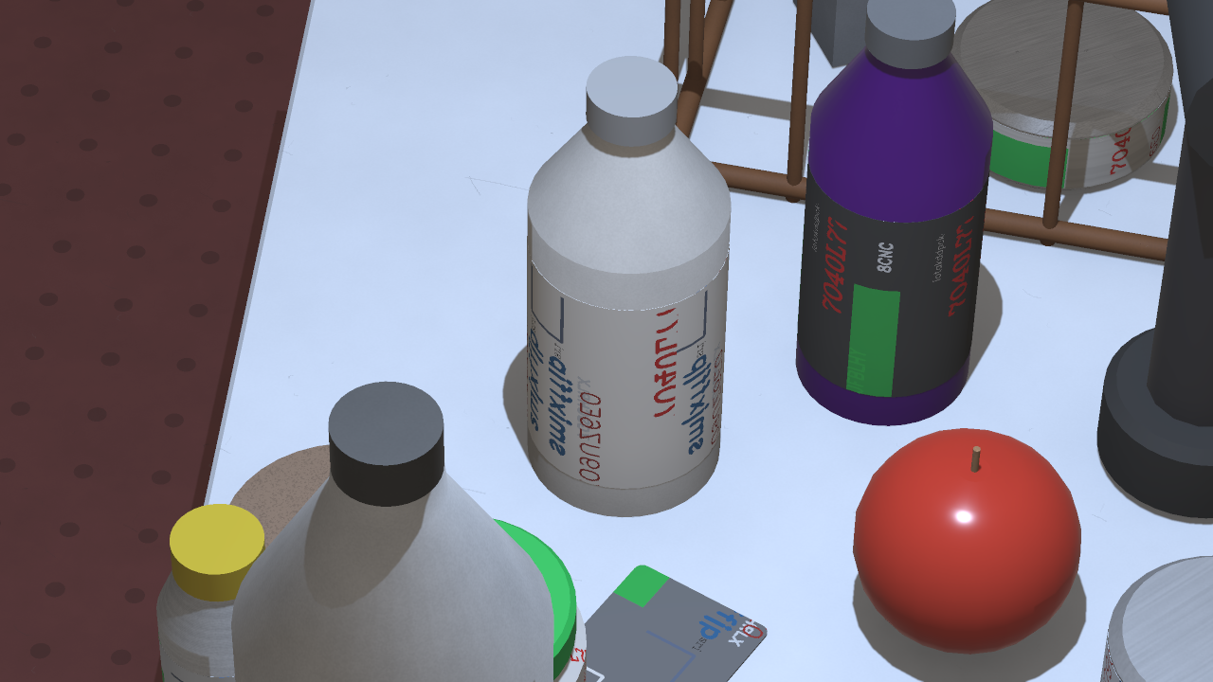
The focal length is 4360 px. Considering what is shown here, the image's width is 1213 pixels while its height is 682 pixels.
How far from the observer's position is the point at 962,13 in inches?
67.66

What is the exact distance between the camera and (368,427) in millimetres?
1133

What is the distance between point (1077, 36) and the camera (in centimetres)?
155.3

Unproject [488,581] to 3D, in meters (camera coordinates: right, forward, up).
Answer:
(-0.031, 1.162, -0.064)

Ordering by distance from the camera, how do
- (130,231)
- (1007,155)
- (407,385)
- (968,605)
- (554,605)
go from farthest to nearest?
(130,231) → (1007,155) → (968,605) → (554,605) → (407,385)

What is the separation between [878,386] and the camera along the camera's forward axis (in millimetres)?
1548

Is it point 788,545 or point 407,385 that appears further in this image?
point 788,545

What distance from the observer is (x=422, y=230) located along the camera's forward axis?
1629mm

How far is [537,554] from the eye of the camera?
1.365 m

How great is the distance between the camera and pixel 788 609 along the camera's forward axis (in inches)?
59.11

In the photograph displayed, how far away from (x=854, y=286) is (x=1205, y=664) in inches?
9.15

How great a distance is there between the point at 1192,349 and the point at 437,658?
0.425 metres

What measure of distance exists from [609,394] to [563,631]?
16.0 cm

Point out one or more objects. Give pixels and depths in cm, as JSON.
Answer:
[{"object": "can", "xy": [1103, 93], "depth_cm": 163.5}]

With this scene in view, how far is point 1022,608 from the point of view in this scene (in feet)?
4.755

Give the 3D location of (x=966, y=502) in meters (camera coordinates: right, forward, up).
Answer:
(0.119, 1.443, -0.053)

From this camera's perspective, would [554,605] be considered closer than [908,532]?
Yes

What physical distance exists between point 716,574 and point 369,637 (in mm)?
375
